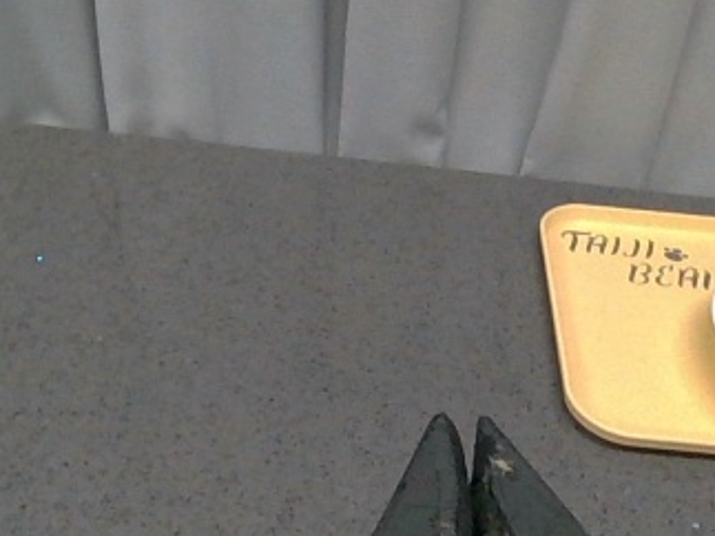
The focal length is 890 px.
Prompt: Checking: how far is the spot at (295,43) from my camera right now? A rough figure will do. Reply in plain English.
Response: Along the camera's viewing axis, the spot at (295,43) is 65 cm out.

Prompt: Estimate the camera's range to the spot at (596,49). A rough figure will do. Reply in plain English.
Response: The distance from the camera to the spot at (596,49) is 62 cm.

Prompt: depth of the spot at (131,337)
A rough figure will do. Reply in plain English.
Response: Judging by eye, the spot at (131,337) is 51 cm from the camera.

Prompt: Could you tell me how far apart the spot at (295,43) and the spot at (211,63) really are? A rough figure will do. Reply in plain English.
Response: The real-world distance between the spot at (295,43) and the spot at (211,63) is approximately 7 cm.

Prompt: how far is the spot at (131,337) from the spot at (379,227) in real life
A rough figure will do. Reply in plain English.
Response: The 3D distance between the spot at (379,227) and the spot at (131,337) comes to 20 cm.

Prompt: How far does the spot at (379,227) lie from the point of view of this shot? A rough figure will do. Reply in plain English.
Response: The camera depth at the spot at (379,227) is 62 cm.

